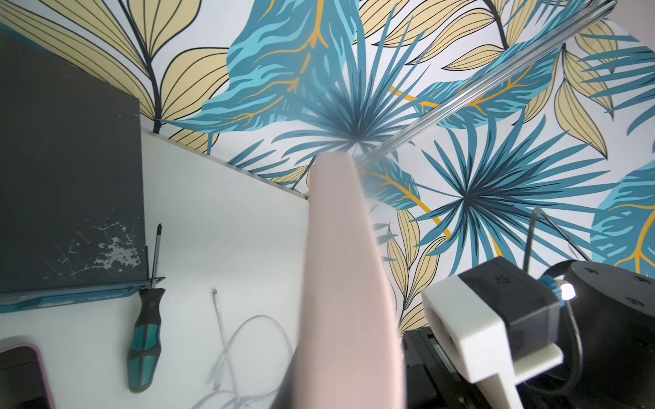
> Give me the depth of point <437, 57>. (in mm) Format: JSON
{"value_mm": 558}
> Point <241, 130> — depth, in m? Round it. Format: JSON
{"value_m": 0.52}
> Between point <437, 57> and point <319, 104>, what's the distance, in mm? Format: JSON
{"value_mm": 307}
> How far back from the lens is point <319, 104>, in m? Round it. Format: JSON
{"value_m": 0.55}
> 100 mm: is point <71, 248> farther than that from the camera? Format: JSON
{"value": true}
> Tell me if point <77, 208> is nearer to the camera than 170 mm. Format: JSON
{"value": false}
